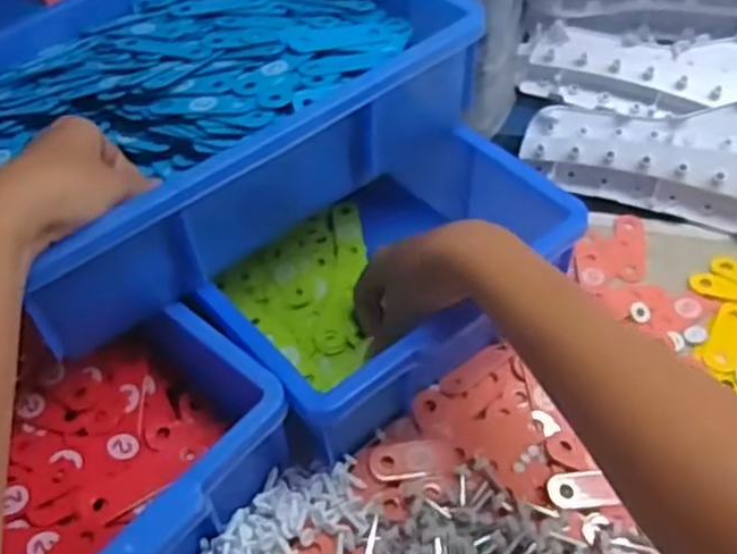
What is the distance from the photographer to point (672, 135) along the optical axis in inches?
26.10

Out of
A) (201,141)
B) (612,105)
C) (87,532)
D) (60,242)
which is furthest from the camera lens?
(612,105)

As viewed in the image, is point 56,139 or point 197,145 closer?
point 56,139

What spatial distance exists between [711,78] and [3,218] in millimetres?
591

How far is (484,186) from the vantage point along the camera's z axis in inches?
24.17

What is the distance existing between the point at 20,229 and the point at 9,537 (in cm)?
19.9

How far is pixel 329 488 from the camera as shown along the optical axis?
0.51 meters

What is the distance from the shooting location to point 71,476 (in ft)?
1.60

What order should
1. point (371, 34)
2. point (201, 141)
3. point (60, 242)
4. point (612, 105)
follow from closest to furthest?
point (60, 242), point (201, 141), point (371, 34), point (612, 105)

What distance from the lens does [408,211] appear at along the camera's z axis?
28.31 inches

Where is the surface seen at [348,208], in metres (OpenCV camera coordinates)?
(-0.018, -0.060, 0.685)

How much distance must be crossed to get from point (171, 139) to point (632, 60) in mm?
412

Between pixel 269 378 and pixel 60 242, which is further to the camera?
pixel 269 378

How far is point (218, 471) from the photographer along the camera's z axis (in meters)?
0.44

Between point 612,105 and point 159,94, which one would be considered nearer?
point 159,94

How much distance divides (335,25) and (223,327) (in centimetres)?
24.2

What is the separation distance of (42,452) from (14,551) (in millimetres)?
63

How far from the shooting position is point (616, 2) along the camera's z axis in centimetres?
75.6

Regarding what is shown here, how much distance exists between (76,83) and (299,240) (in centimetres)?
21.8

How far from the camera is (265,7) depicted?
597 millimetres

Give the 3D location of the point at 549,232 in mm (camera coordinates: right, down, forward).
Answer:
(131, -33, 580)

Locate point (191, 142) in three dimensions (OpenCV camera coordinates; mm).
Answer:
(-118, -89, 515)

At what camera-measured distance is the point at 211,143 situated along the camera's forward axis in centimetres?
50.7
